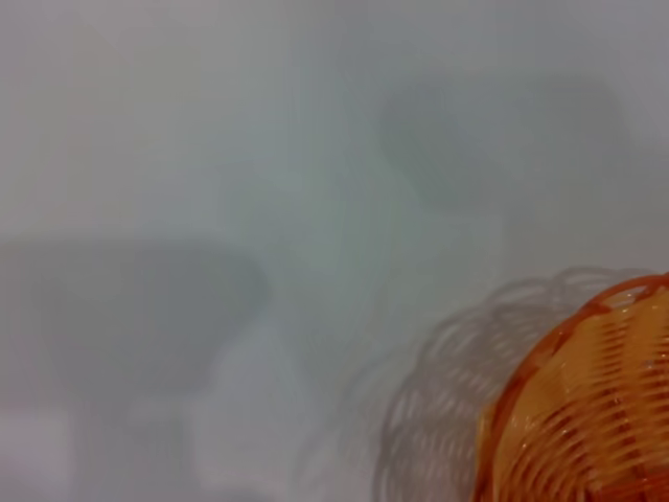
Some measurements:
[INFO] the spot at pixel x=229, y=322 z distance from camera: 0.209 meters
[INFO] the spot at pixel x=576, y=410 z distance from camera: 0.209 meters
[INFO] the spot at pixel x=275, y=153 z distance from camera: 0.232 meters
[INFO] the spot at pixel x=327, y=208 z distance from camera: 0.231 meters
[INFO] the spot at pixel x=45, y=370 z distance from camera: 0.191 meters
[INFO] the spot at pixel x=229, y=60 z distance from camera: 0.239 meters
